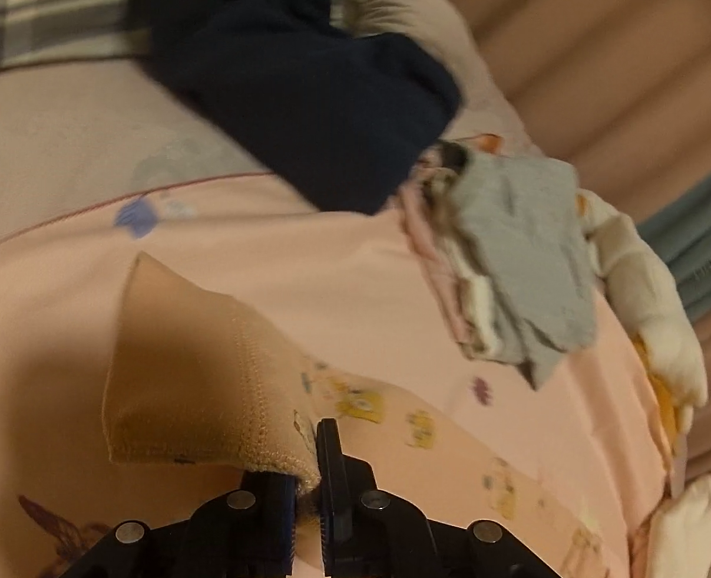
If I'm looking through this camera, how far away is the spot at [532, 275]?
Approximately 0.343 m
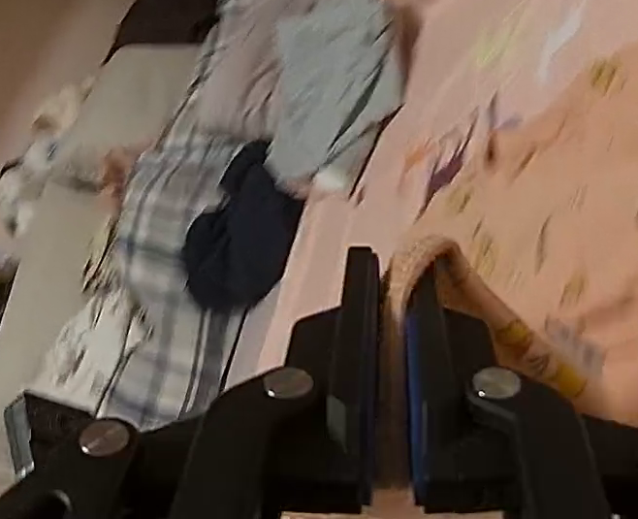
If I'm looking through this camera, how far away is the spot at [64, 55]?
Approximately 1.629 m
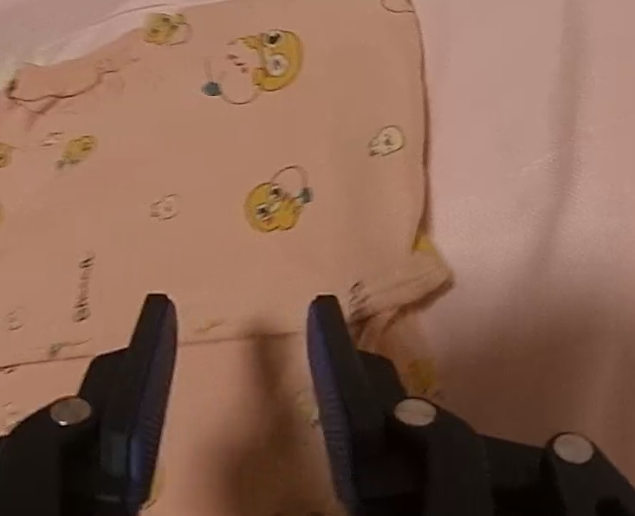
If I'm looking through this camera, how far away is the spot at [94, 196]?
Approximately 0.222 m
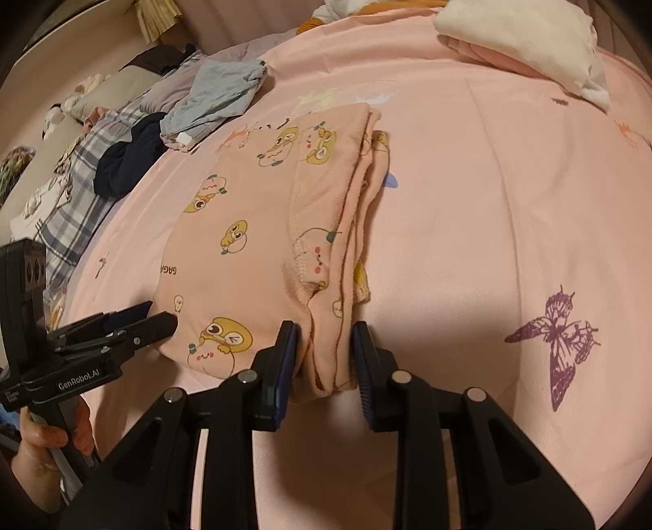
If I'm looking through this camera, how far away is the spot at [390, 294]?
Approximately 0.120 m
